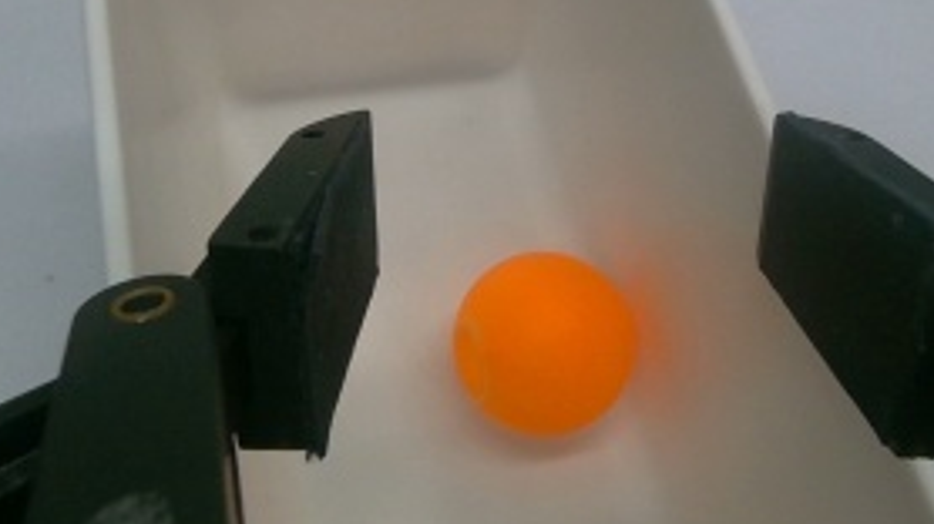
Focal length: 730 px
1. Depth reading at the orange ball?
[A] 26.8 centimetres
[B] 44.1 centimetres
[C] 16.3 centimetres
[D] 72.4 centimetres
[C] 16.3 centimetres
2. Judging by the image, how wide do you think the orange ball is?
[A] 4.1 centimetres
[B] 0.5 centimetres
[C] 2.0 centimetres
[D] 1.0 centimetres
[A] 4.1 centimetres
